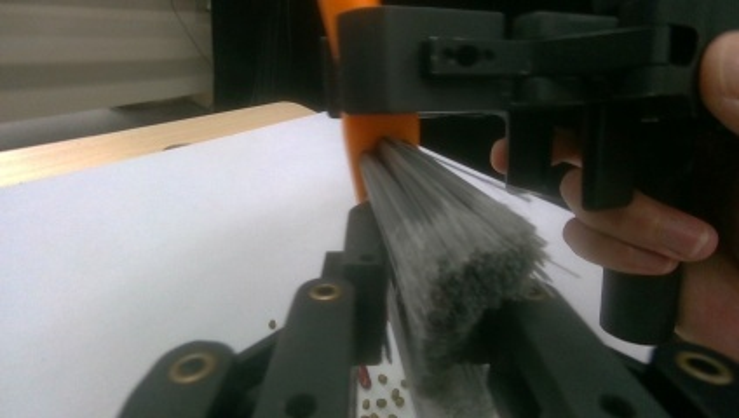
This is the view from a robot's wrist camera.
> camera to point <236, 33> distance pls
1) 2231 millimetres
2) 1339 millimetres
2
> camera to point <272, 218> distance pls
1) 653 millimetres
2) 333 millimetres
2
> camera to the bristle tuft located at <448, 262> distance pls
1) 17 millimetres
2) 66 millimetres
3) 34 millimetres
2
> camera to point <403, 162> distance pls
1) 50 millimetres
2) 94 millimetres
2
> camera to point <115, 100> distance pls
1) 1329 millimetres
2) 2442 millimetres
1
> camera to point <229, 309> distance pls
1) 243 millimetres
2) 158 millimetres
1
